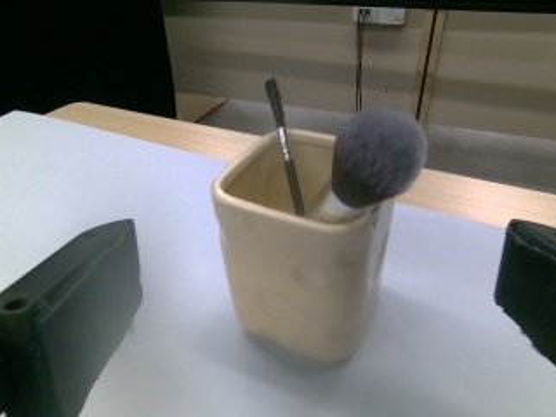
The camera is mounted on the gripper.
From where this photo was taken, how far away is the fluffy grey-headed brush at (377, 158)? (in cm)

Approx. 13.1 cm

From where this photo was taken, how far away is point (416, 33)? (in cm)

Approx. 123.3 cm

From where this photo was taken, how far away is point (164, 327)? (in cm)

Approx. 25.3 cm

From where this photo was taken, how far away is point (372, 23)? (in cm)

Approx. 126.5 cm

From where this photo was taken, how far away is point (518, 235)? (in cm)

Approx. 8.2 cm

From where this photo was taken, how far away is point (468, 91)? (in cm)

Approx. 127.5 cm

From the camera's point of view, is point (264, 25) more than 300 cm away?

No

What distance separates the fluffy grey-headed brush at (377, 158) from point (518, 235)? (in cm)

Approx. 5.7 cm

